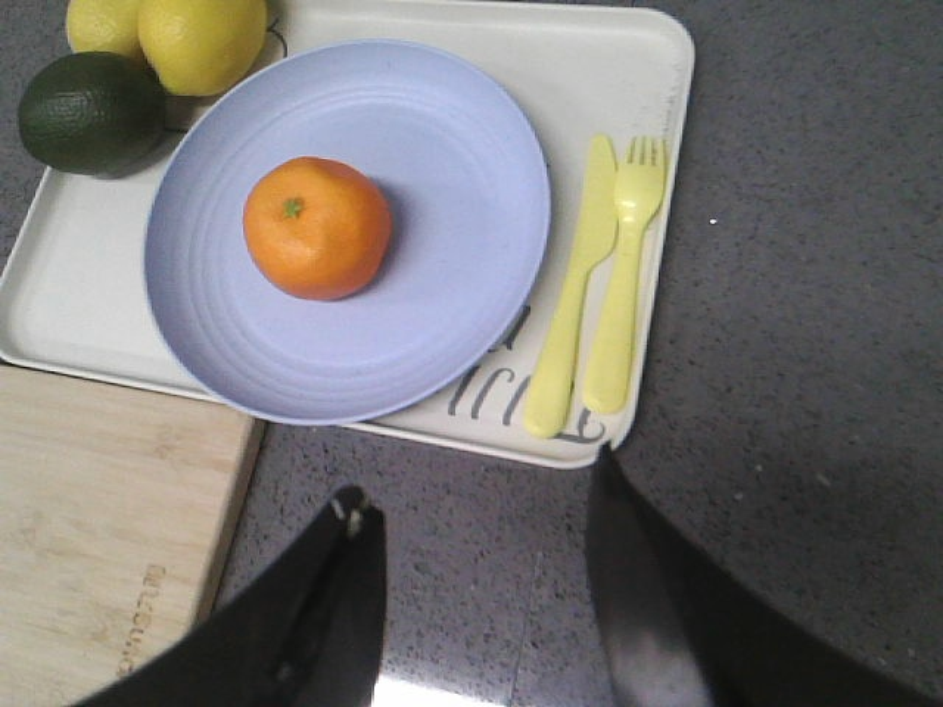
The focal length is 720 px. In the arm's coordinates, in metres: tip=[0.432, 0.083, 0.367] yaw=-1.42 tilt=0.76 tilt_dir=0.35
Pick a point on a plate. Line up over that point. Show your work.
Plate: pixel (404, 111)
Going straight down, the gripper lands at: (581, 598)
Gap right in the picture ≈ -0.083 m
Gap up in the picture ≈ 0.274 m
Picture right, in the arm's axes = (cos(yaw), sin(yaw)) = (cos(-1.42), sin(-1.42)) = (0.150, -0.989)
Picture up, in the arm's axes = (-sin(yaw), cos(yaw)) = (0.989, 0.150)
Move = gap right * picture right + gap up * picture up = -0.083 * (0.150, -0.989) + 0.274 * (0.989, 0.150) = (0.259, 0.123) m
Goal = tip + move = (0.432, 0.083) + (0.259, 0.123) = (0.691, 0.206) m
Length of the move = sqrt(0.259^2 + 0.123^2) = 0.287 m
Lined up before the move (within 0.02 m)? 0.287 >= 0.02, so no
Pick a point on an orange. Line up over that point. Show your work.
Orange: pixel (316, 217)
Going straight down, the gripper lands at: (581, 598)
Gap right in the picture ≈ -0.109 m
Gap up in the picture ≈ 0.172 m
Picture right, in the arm's axes = (cos(yaw), sin(yaw)) = (cos(-1.42), sin(-1.42)) = (0.150, -0.989)
Picture up, in the arm's axes = (-sin(yaw), cos(yaw)) = (0.989, 0.150)
Move = gap right * picture right + gap up * picture up = -0.109 * (0.150, -0.989) + 0.172 * (0.989, 0.150) = (0.154, 0.134) m
Goal = tip + move = (0.432, 0.083) + (0.154, 0.134) = (0.586, 0.217) m
Length of the move = sqrt(0.154^2 + 0.134^2) = 0.204 m
Lined up before the move (within 0.02 m)? 0.204 >= 0.02, so no
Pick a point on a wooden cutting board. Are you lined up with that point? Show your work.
Wooden cutting board: pixel (123, 479)
Going straight down, the gripper lands at: (581, 598)
Gap right in the picture ≈ -0.232 m
Gap up in the picture ≈ 0.065 m
Picture right, in the arm's axes = (cos(yaw), sin(yaw)) = (cos(-1.42), sin(-1.42)) = (0.150, -0.989)
Picture up, in the arm's axes = (-sin(yaw), cos(yaw)) = (0.989, 0.150)
Move = gap right * picture right + gap up * picture up = -0.232 * (0.150, -0.989) + 0.065 * (0.989, 0.150) = (0.029, 0.239) m
Goal = tip + move = (0.432, 0.083) + (0.029, 0.239) = (0.461, 0.322) m
Length of the move = sqrt(0.029^2 + 0.239^2) = 0.241 m
Lined up (within 0.02 m)? 0.241 >= 0.02, so no
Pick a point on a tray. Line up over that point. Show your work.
Tray: pixel (587, 69)
Going straight down, the gripper lands at: (581, 598)
Gap right in the picture ≈ 0.025 m
Gap up in the picture ≈ 0.285 m
Picture right, in the arm's axes = (cos(yaw), sin(yaw)) = (cos(-1.42), sin(-1.42)) = (0.150, -0.989)
Picture up, in the arm's axes = (-sin(yaw), cos(yaw)) = (0.989, 0.150)
Move = gap right * picture right + gap up * picture up = 0.025 * (0.150, -0.989) + 0.285 * (0.989, 0.150) = (0.286, 0.018) m
Goal = tip + move = (0.432, 0.083) + (0.286, 0.018) = (0.718, 0.101) m
Length of the move = sqrt(0.286^2 + 0.018^2) = 0.287 m
Lined up before the move (within 0.02 m)? 0.287 >= 0.02, so no
